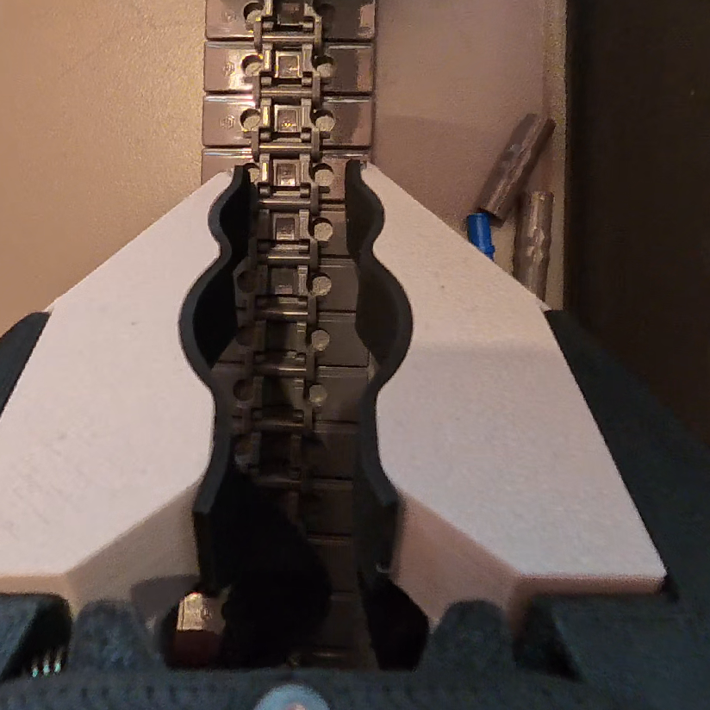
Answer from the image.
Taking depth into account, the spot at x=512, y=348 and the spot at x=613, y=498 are 0.9 inches apart.
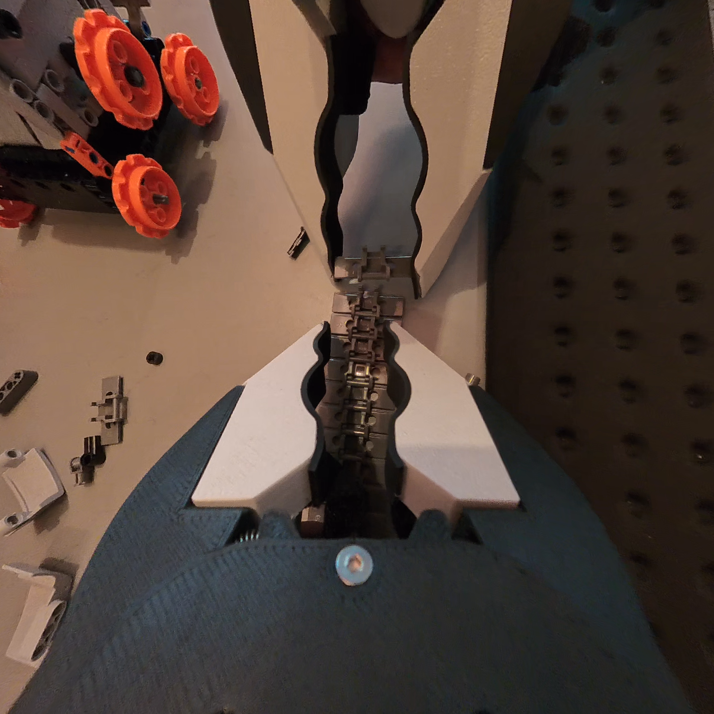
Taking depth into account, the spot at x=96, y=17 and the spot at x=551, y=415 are 10.0 inches apart.
